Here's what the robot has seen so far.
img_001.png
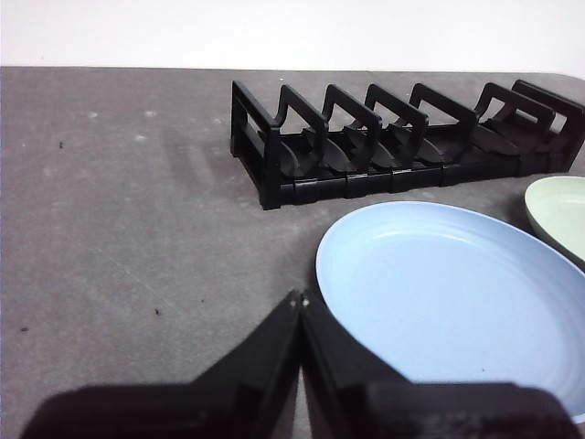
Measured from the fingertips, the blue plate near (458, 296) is 204 millimeters away.
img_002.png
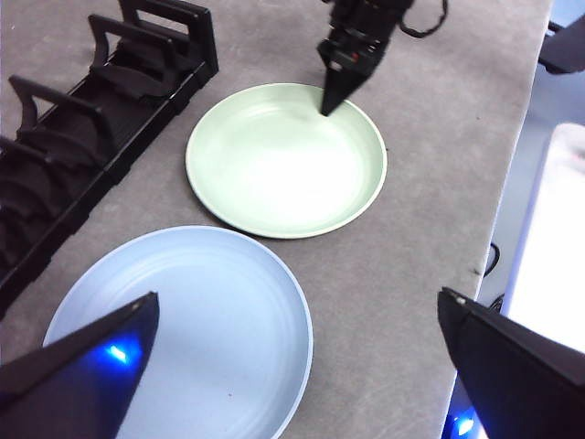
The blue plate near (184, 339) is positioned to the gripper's left.
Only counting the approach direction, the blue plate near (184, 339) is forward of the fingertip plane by 166 millimeters.
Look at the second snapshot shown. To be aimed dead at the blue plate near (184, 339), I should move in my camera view down.
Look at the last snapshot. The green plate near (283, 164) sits 317 millimeters from the gripper's fingertips.
